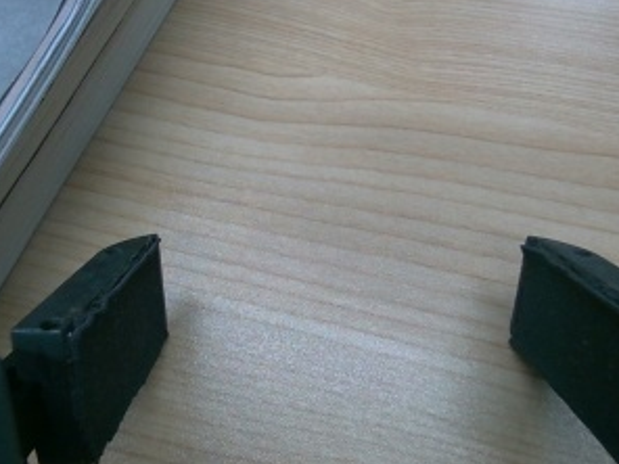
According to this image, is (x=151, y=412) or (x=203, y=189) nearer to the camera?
(x=151, y=412)

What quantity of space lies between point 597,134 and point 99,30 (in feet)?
0.46

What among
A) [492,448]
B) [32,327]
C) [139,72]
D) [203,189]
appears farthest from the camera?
[139,72]

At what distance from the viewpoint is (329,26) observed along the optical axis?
153 mm

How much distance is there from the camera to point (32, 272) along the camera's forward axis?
10.9 cm

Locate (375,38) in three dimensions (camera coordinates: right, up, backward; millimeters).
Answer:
(22, 64, -151)

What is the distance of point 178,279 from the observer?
10.8 cm

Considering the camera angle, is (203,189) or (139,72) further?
(139,72)

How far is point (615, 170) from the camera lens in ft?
0.41

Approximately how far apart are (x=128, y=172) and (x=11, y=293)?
4.2cm

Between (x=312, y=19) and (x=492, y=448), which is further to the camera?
(x=312, y=19)

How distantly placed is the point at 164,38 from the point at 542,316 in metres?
0.14

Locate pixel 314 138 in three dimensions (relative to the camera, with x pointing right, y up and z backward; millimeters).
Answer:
(1, 27, -130)

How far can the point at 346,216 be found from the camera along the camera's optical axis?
0.12 meters

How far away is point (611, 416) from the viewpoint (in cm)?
6.7

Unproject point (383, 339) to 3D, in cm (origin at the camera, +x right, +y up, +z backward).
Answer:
(1.7, -2.4, -10.2)

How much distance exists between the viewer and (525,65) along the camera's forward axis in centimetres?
14.5

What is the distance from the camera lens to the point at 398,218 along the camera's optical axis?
11.8 centimetres

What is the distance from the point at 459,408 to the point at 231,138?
9.0 centimetres

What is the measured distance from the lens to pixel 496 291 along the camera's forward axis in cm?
10.9

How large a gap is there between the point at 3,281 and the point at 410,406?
9.5 centimetres

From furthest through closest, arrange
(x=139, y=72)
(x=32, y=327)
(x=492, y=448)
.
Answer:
1. (x=139, y=72)
2. (x=492, y=448)
3. (x=32, y=327)

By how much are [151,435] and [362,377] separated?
0.150 ft
